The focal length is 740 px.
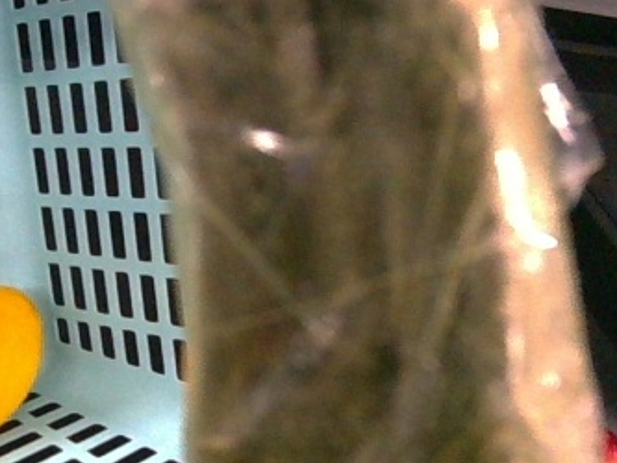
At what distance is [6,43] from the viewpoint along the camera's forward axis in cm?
31.8

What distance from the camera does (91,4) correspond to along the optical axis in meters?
0.293

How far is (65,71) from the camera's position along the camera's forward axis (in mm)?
307

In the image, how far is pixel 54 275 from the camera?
335 mm

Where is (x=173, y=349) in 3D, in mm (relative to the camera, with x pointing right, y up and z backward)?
(-57, -49, -305)

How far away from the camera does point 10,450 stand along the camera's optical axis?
0.292m

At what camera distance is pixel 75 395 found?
1.072 ft

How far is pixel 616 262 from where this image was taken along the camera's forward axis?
2.948ft

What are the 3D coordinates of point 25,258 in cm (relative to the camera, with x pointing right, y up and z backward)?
(-13.3, -1.3, -33.7)

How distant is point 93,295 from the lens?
323 mm

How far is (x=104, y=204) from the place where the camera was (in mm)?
312
